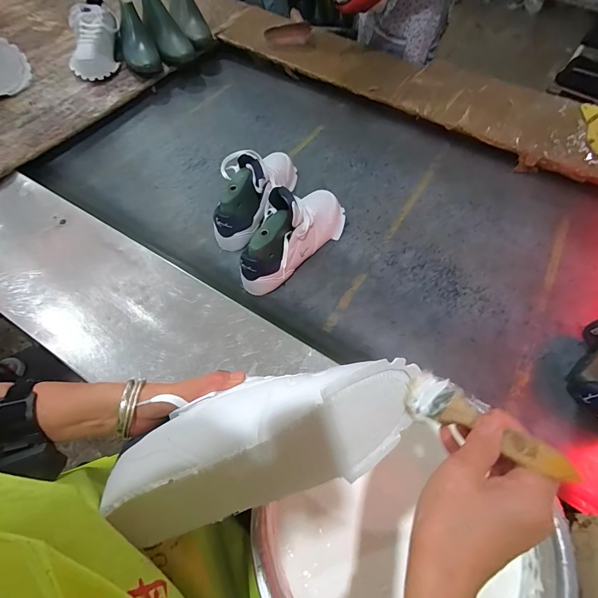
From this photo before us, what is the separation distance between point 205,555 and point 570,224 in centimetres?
95.4

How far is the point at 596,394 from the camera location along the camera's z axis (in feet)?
1.686

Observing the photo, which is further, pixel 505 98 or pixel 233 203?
pixel 505 98

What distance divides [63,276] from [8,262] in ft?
0.365

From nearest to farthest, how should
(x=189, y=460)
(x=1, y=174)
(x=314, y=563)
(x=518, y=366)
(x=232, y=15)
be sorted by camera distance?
(x=189, y=460), (x=314, y=563), (x=518, y=366), (x=1, y=174), (x=232, y=15)

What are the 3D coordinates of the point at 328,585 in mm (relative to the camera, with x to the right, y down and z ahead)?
(32, 314, 349)

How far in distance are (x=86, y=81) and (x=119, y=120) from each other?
6.15 inches

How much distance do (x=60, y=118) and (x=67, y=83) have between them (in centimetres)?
15.6

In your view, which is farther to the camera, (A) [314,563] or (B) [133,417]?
(A) [314,563]

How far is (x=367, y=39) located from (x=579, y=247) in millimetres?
888

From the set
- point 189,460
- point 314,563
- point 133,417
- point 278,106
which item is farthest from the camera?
point 278,106

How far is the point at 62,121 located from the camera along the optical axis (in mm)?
818

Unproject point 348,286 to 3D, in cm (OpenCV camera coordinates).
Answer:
(9.6, -2.2, 64.8)

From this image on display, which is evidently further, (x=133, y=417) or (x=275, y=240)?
(x=275, y=240)

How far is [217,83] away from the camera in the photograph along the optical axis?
98.8 centimetres

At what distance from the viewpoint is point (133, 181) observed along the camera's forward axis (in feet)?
2.556

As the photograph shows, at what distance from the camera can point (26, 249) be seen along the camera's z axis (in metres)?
0.619

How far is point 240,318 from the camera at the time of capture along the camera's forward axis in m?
0.562

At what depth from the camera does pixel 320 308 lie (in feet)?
2.021

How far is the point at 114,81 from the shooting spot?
0.911 m

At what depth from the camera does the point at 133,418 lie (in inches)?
12.72

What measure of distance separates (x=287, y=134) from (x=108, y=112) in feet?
1.505

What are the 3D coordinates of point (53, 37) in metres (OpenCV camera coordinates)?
(-0.747, -0.791, 1.026)
